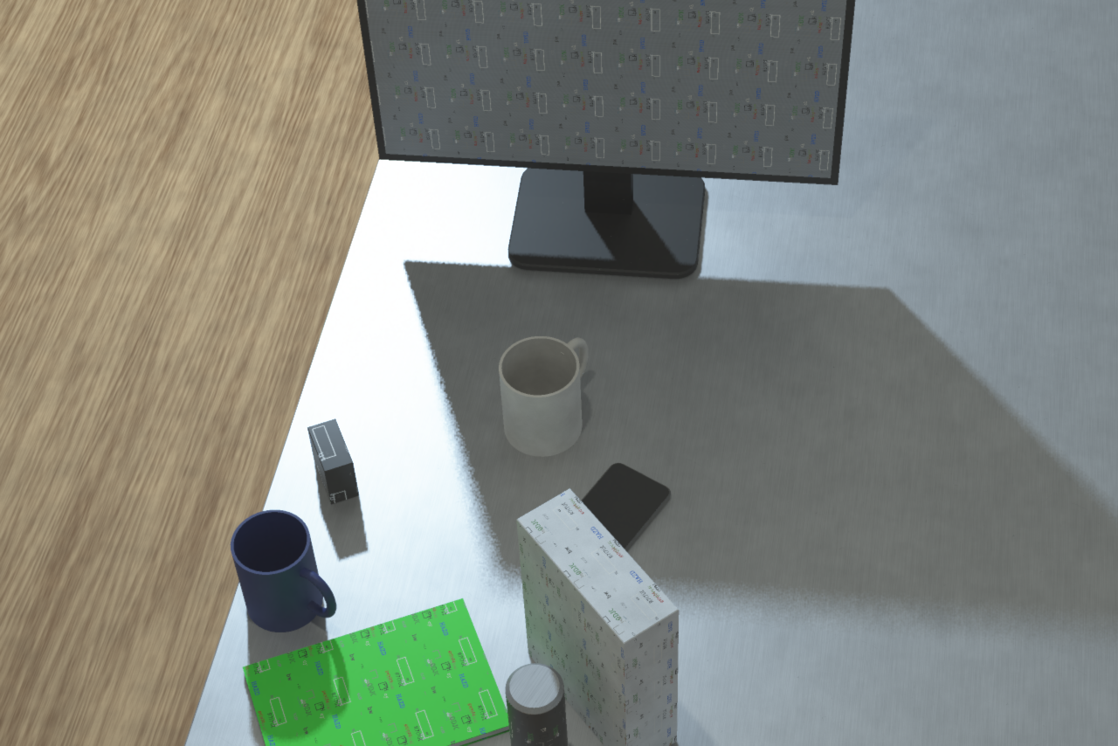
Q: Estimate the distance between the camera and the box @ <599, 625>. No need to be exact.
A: Approximately 178 centimeters.
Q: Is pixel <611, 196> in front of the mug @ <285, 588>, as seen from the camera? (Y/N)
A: N
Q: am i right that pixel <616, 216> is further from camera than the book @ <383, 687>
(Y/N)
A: Y
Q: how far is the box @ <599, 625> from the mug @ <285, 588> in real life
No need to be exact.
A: I'd say 36 centimeters.
